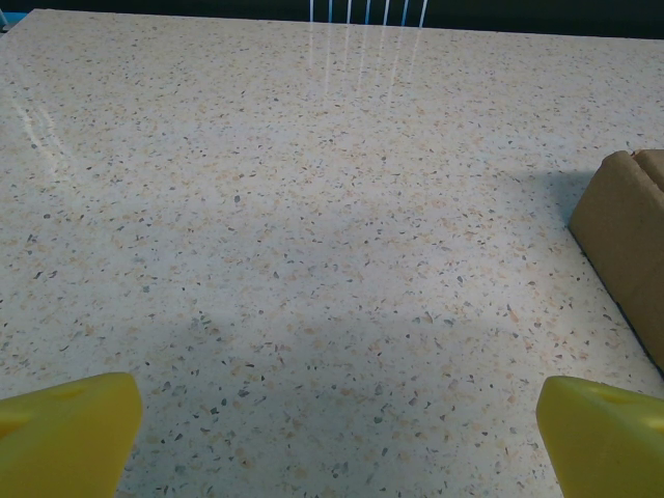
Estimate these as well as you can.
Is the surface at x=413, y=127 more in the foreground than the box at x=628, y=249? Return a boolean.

False

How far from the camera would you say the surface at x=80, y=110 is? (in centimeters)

Somewhere near 27.3 cm.

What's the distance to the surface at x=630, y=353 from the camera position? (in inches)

That's 7.0 in.

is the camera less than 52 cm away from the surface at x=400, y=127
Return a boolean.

True

